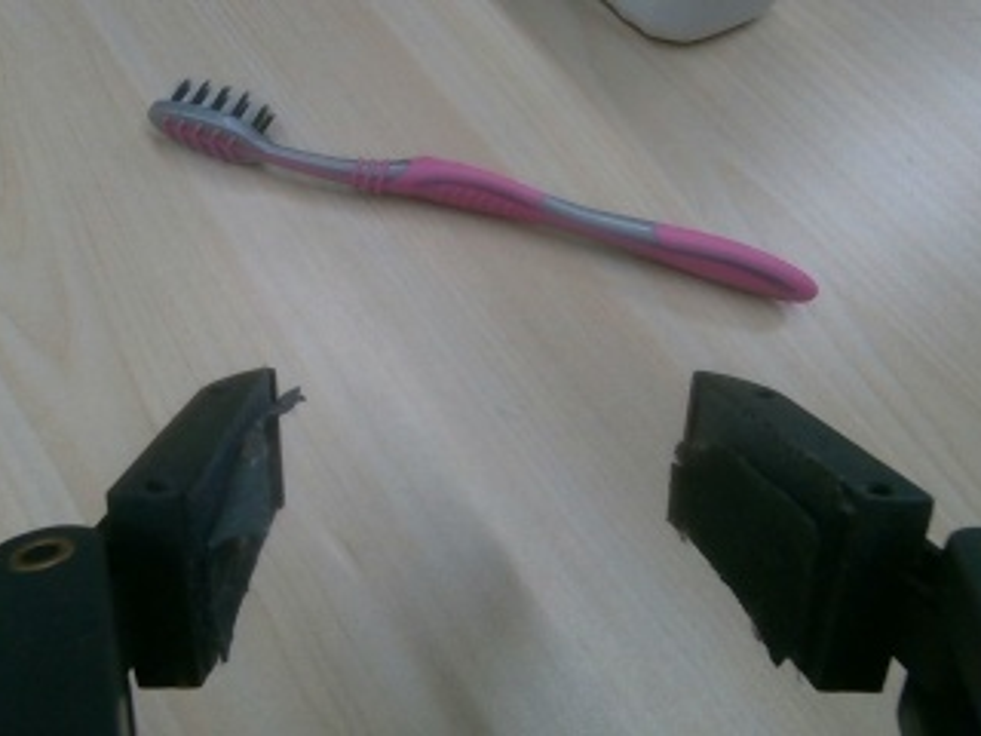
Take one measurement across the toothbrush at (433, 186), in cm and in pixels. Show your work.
Actual size ≈ 18.4 cm
Edge pixels: (154, 102), (806, 299)
Size in the image = √((806 − 154)² + (299 − 102)²) = 681 px
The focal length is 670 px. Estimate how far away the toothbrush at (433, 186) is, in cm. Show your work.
Distance from the camera = focal length × actual size / size in the image = 670 × 18.4 / 681 = 18.1 cm
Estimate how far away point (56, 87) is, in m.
0.185
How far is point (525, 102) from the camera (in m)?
0.209
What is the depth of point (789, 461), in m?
0.076
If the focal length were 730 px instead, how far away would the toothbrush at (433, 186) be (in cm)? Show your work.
Distance from the camera = focal length × actual size / size in the image = 730 × 18.4 / 681 = 19.7 cm
